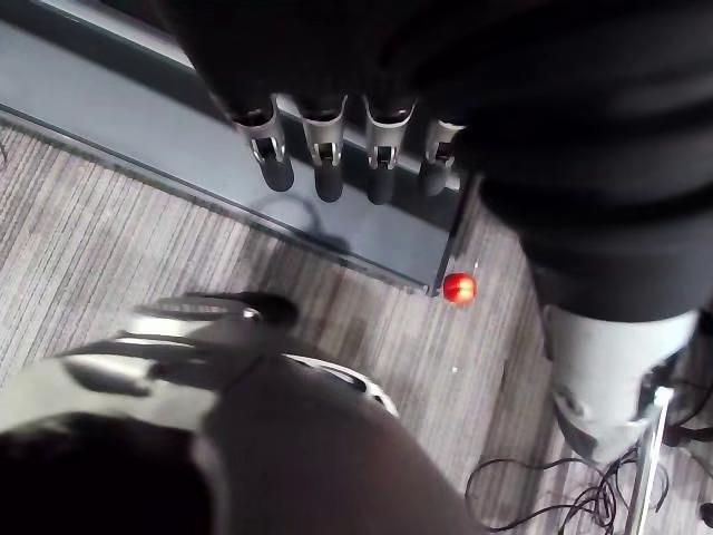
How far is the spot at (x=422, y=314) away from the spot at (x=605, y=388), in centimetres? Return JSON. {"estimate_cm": 56.2}
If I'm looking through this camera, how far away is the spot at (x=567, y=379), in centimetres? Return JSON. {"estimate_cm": 10.8}
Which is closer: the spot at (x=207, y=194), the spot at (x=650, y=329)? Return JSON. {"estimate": "spot at (x=650, y=329)"}
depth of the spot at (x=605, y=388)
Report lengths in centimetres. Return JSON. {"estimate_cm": 10.3}
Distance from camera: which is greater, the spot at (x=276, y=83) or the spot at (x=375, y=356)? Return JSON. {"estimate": "spot at (x=375, y=356)"}
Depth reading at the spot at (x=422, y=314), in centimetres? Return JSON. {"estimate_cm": 66.3}
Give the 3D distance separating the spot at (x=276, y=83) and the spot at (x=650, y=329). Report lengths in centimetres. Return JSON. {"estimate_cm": 10.8}
